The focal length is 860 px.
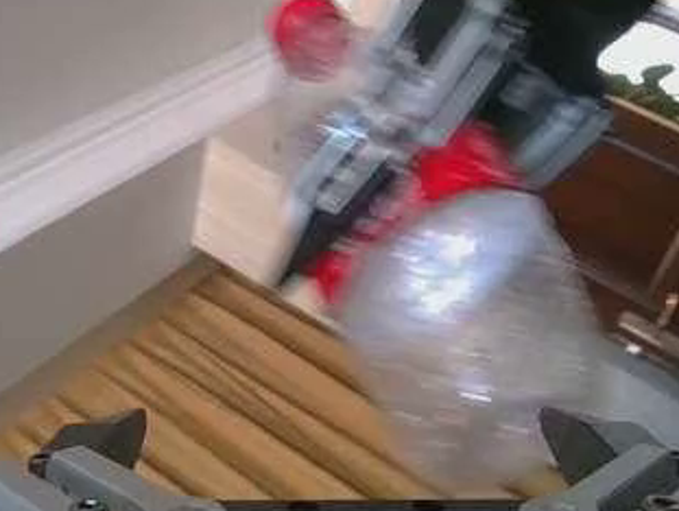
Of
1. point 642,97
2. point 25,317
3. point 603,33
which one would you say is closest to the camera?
point 603,33

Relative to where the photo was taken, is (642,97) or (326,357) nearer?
(642,97)

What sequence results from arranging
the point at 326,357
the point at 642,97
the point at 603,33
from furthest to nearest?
the point at 326,357 > the point at 642,97 > the point at 603,33

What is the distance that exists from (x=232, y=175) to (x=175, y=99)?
12.25 inches

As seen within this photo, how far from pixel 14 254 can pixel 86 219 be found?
0.242 meters

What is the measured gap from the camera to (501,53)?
0.865ft

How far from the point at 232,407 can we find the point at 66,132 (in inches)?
42.15

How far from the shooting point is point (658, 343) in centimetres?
205.1

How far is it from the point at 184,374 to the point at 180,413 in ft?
0.548

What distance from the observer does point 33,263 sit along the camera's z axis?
83.76 inches

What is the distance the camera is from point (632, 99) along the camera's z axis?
2581mm

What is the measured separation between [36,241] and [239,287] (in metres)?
1.237

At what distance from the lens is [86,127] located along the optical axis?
2.376 metres

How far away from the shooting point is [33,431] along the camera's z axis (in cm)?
260.5

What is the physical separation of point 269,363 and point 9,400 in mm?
906

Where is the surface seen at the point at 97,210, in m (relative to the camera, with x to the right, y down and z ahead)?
(-0.643, -0.119, 2.249)

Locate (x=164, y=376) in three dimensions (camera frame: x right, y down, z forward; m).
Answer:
(-0.593, 0.409, 2.899)

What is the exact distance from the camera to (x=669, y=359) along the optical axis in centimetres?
204.0

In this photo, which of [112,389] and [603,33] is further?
[112,389]

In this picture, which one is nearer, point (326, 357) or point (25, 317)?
point (25, 317)

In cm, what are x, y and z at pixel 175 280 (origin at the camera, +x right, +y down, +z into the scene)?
(-58.0, 8.8, 302.0)

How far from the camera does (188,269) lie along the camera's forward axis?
10.021 feet

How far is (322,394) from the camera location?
297.2 centimetres
